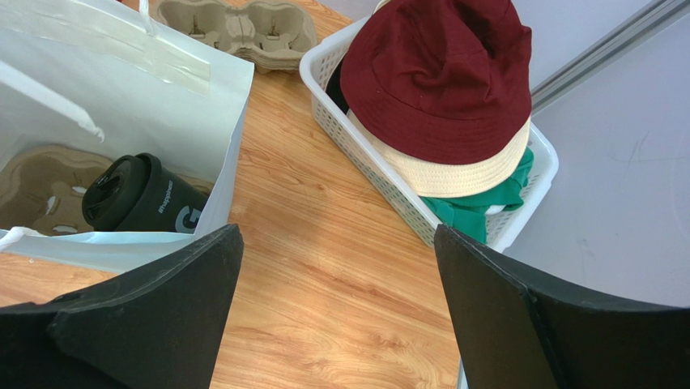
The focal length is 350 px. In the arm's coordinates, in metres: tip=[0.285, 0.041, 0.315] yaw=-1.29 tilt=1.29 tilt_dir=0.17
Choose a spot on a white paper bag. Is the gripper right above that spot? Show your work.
White paper bag: at (123, 89)
Going straight down, the gripper lands at: (254, 299)
Error right in the picture ≈ -0.132 m
Error up in the picture ≈ 0.134 m
Picture right, in the arm's axes = (cos(yaw), sin(yaw)) = (cos(-1.29), sin(-1.29)) = (0.277, -0.961)
Picture up, in the arm's axes = (-sin(yaw), cos(yaw)) = (0.961, 0.277)
Move = error right * picture right + error up * picture up = -0.132 * (0.277, -0.961) + 0.134 * (0.961, 0.277) = (0.092, 0.164) m
New position = tip + move = (0.285, 0.041) + (0.092, 0.164) = (0.377, 0.205) m
Length of the move = sqrt(0.092^2 + 0.164^2) = 0.188 m
Lined up (within 0.02 m)? 0.188 >= 0.02, so no
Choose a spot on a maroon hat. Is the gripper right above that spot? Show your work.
Maroon hat: at (434, 76)
Going straight down, the gripper lands at: (254, 299)
Error right in the picture ≈ 0.147 m
Error up in the picture ≈ 0.217 m
Picture right, in the arm's axes = (cos(yaw), sin(yaw)) = (cos(-1.29), sin(-1.29)) = (0.277, -0.961)
Picture up, in the arm's axes = (-sin(yaw), cos(yaw)) = (0.961, 0.277)
Move = error right * picture right + error up * picture up = 0.147 * (0.277, -0.961) + 0.217 * (0.961, 0.277) = (0.249, -0.081) m
New position = tip + move = (0.285, 0.041) + (0.249, -0.081) = (0.534, -0.040) m
Length of the move = sqrt(0.249^2 + (-0.081)^2) = 0.262 m
Lined up (within 0.02 m)? 0.262 >= 0.02, so no
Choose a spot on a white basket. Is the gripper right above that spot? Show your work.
White basket: at (321, 58)
Going straight down, the gripper lands at: (254, 299)
Error right in the picture ≈ 0.048 m
Error up in the picture ≈ 0.291 m
Picture right, in the arm's axes = (cos(yaw), sin(yaw)) = (cos(-1.29), sin(-1.29)) = (0.277, -0.961)
Picture up, in the arm's axes = (-sin(yaw), cos(yaw)) = (0.961, 0.277)
Move = error right * picture right + error up * picture up = 0.048 * (0.277, -0.961) + 0.291 * (0.961, 0.277) = (0.293, 0.034) m
New position = tip + move = (0.285, 0.041) + (0.293, 0.034) = (0.578, 0.075) m
Length of the move = sqrt(0.293^2 + 0.034^2) = 0.295 m
Lined up (within 0.02 m)? 0.295 >= 0.02, so no
